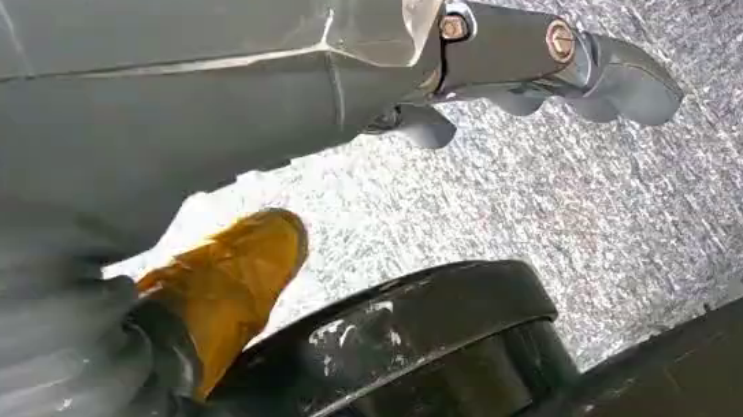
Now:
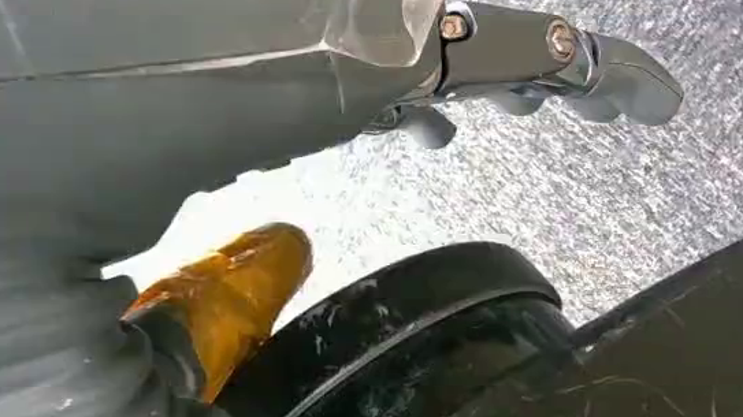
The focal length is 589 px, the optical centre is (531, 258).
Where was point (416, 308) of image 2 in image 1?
[428, 340]
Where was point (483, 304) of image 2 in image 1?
[490, 336]
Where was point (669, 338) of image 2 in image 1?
[662, 404]
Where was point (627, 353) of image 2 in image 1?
out of view
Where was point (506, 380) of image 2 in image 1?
out of view
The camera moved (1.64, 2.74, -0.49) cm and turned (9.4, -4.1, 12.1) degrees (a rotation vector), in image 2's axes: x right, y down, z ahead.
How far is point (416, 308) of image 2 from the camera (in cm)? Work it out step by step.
In image 1: (428, 340)
Lens distortion: small
Corrected for the turn = (428, 340) rotated by (-9.4, 4.1, -12.1) degrees = (498, 456)
Parallax in y = 456 - 308 = 148 px
Pixels from centre = 456 - 258 = 198 px
Depth = (focal length * move down - pixels from centre * move ahead) / parallax = (589 * 2.74 - 198 * (-0.49)) / 148 = (1613.86 - (-97.02)) / 148 = 1710.88 / 148 = 11.6 cm
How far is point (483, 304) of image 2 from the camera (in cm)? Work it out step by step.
In image 1: (490, 336)
Lens distortion: small
Corrected for the turn = (490, 336) rotated by (-9.4, 4.1, -12.1) degrees = (560, 439)
Parallax in y = 439 - 304 = 135 px
Pixels from centre = 439 - 258 = 181 px
Depth = (focal length * move down - pixels from centre * move ahead) / parallax = (589 * 2.74 - 181 * (-0.49)) / 135 = (1613.86 - (-88.69)) / 135 = 1702.55 / 135 = 12.6 cm
